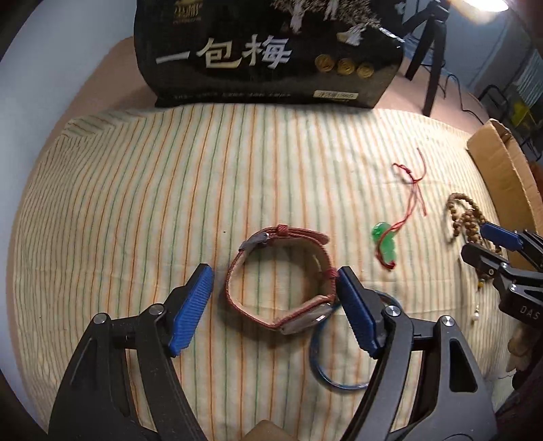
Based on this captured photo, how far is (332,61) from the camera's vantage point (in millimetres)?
137

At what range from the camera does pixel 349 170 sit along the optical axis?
0.498ft

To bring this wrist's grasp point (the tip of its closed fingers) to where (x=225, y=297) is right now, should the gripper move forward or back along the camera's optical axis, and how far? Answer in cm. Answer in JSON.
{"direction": "back", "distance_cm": 1.9}

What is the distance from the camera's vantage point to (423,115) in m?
0.197

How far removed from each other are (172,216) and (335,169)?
0.120 meters

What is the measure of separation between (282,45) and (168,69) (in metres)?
0.095

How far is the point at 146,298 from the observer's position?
0.342ft

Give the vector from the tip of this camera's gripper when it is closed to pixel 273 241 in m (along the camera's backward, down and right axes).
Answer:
(0.005, -0.019, 0.001)

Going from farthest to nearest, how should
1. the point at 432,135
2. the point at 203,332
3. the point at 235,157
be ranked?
1. the point at 432,135
2. the point at 235,157
3. the point at 203,332

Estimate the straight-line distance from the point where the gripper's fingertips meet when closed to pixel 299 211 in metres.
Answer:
0.041

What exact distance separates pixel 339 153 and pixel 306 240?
0.084 meters

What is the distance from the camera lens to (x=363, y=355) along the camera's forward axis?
0.102m

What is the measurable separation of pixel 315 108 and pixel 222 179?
114mm

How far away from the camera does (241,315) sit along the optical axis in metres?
0.108

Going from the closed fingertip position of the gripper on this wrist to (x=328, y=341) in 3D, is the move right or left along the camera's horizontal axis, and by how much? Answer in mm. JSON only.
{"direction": "right", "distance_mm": 34}

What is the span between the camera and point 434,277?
123mm

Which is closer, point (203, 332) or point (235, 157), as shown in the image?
point (203, 332)

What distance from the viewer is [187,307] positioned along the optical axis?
0.077 meters

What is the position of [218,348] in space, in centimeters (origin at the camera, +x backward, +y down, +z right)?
(-9.9, 7.7, -3.1)

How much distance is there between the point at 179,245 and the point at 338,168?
4.92 inches

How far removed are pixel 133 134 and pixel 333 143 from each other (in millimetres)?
176

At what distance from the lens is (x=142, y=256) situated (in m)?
0.113

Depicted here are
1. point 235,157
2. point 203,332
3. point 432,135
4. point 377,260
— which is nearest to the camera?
point 203,332

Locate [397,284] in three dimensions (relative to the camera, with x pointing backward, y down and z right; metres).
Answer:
(-0.120, 0.048, 0.087)

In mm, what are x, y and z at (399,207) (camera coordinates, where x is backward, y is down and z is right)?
(-143, -6, 100)

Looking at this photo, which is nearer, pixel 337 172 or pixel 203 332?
pixel 203 332

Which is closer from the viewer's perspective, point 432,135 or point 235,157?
point 235,157
